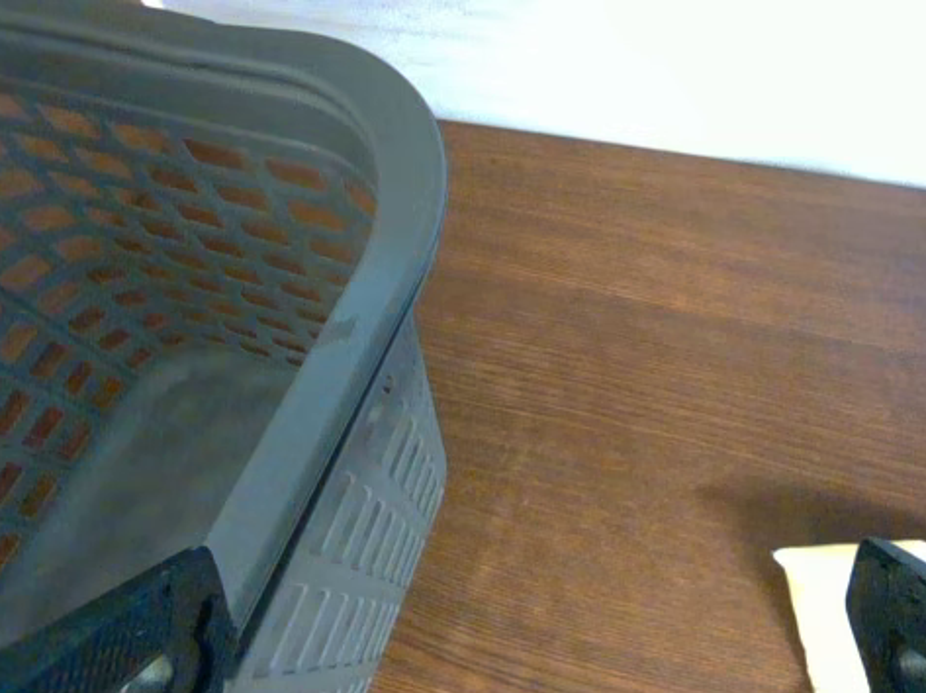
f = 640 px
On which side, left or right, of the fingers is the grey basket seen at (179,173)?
left
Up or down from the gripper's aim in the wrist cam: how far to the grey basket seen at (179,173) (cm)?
up 2.3
